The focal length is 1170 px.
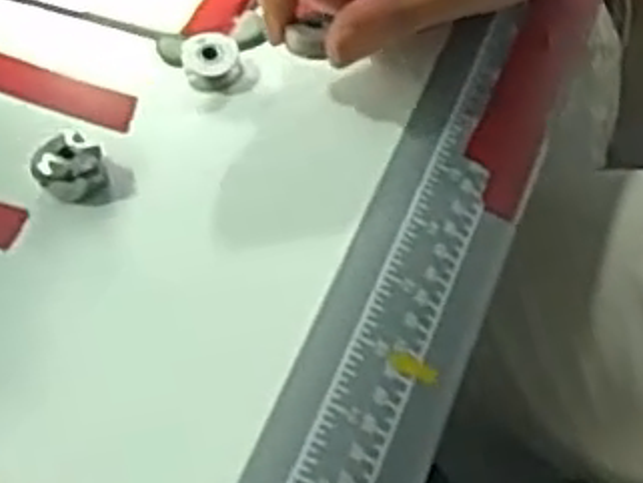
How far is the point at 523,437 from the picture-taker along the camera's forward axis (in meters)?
0.671

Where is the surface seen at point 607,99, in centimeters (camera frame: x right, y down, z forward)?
(17.7, -8.8, 71.4)

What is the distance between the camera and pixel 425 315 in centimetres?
39.1

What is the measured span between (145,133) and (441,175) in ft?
0.351

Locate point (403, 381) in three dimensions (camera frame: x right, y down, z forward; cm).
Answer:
(2.7, 4.5, 37.8)

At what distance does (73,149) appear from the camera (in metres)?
0.415

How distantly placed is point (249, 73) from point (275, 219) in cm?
7.2

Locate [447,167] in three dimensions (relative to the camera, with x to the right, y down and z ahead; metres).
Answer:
(0.045, -0.027, 0.419)

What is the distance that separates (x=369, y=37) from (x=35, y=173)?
0.123m

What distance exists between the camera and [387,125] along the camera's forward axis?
0.427 meters

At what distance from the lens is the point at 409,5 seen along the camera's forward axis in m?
0.413

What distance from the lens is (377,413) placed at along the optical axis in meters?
0.371

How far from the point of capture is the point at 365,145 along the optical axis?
0.423 metres

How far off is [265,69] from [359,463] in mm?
162

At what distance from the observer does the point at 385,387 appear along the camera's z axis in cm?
37.4

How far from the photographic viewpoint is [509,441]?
672 millimetres

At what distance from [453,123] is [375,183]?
1.54 inches

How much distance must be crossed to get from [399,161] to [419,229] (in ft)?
0.094
